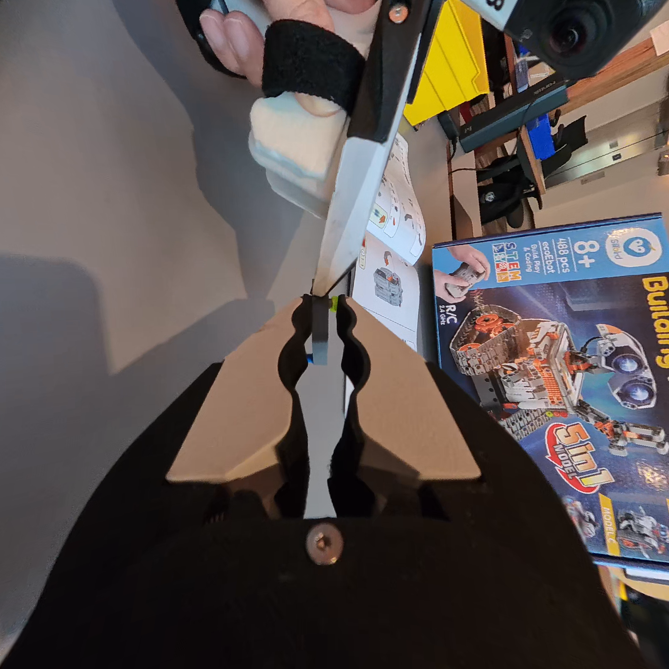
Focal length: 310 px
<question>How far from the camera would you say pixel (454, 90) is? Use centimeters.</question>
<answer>It's about 38.8 centimeters away.</answer>
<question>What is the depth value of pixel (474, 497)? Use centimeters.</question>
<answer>I'd estimate 6.2 centimeters.</answer>
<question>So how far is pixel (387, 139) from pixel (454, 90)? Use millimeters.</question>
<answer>Best guess: 387 millimeters.</answer>
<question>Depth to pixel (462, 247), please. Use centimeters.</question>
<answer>About 37.1 centimeters.</answer>
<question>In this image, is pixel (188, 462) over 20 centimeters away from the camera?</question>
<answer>no</answer>
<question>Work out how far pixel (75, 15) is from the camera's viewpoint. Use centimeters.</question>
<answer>Approximately 14.2 centimeters.</answer>
